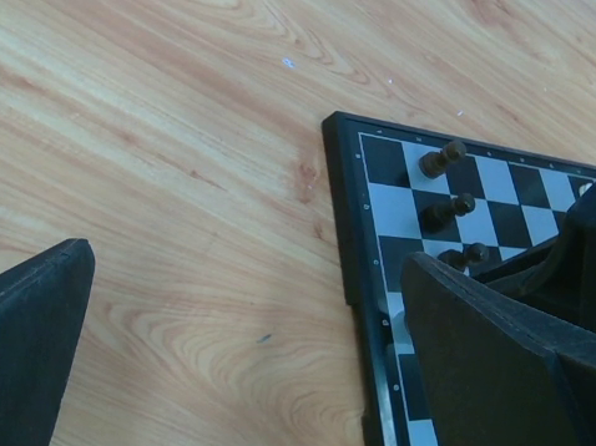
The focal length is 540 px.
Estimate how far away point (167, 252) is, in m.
0.255
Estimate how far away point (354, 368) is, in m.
0.276
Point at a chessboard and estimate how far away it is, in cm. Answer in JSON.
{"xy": [523, 187], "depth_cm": 36.8}
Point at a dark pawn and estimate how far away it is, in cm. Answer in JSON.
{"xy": [434, 162], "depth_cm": 32.3}
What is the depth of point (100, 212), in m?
0.249
